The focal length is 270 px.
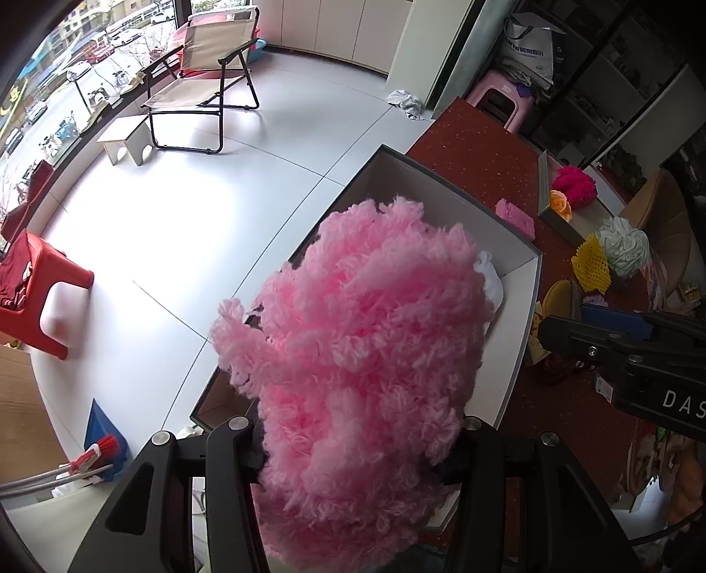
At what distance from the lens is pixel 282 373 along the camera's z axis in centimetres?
6.5

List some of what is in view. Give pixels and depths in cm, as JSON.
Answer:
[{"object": "white box", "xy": [525, 265], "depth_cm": 25.7}, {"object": "fluffy pink yarn ball", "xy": [358, 348], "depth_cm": 6.3}]

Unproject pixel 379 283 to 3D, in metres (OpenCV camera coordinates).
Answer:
(0.006, -0.004, 0.065)

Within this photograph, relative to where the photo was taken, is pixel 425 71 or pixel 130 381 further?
pixel 425 71

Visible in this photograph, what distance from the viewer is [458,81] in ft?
3.090

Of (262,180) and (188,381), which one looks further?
(262,180)

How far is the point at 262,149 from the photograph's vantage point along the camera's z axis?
38.81 inches

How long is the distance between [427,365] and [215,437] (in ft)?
0.218

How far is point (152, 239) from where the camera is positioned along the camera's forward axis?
799 millimetres

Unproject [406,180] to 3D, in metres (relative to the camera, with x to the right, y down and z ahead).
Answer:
(0.052, -0.123, 0.255)

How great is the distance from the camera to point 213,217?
864 mm

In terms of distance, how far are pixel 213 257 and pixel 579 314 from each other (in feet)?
3.113

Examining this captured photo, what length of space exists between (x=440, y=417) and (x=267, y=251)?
88.4 centimetres

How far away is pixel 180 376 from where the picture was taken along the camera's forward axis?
2.300 ft

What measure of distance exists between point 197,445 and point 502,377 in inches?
8.82

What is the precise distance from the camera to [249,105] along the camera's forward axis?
104.8 centimetres

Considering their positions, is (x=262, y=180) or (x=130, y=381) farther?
(x=262, y=180)

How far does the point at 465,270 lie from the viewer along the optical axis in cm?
7.6
